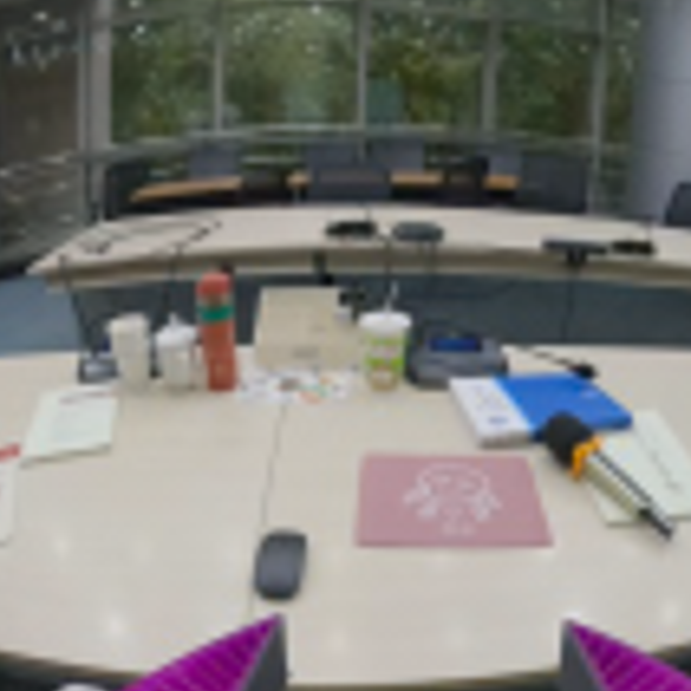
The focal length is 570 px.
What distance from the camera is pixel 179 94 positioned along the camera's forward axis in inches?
204.87

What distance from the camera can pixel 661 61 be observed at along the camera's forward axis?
141.48 inches

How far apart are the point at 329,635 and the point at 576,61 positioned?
6.323 meters

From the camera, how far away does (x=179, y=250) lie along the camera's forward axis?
6.957ft

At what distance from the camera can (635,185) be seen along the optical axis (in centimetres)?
416.1

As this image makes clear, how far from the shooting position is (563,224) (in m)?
2.688

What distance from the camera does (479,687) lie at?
0.504m

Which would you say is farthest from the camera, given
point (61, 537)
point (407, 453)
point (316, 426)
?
point (316, 426)

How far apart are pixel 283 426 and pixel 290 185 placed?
115.42 inches

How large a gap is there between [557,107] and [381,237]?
4473 mm

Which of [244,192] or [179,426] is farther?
[244,192]

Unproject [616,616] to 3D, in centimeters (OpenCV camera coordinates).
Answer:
(30.8, 30.9, 55.2)

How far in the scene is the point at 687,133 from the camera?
3.594 meters

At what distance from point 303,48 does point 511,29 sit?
2141 millimetres

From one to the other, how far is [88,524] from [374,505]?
417 mm

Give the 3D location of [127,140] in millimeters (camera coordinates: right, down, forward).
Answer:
(-2294, -2153, 5321)

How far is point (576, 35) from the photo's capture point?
202.63 inches

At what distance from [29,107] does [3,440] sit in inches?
214.62

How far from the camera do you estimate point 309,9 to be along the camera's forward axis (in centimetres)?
495.7

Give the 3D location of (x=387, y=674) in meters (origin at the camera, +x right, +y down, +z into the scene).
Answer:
(0.035, 0.330, 0.508)

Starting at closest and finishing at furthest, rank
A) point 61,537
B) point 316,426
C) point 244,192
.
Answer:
point 61,537
point 316,426
point 244,192

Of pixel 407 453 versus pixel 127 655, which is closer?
pixel 127 655

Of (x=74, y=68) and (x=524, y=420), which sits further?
(x=74, y=68)
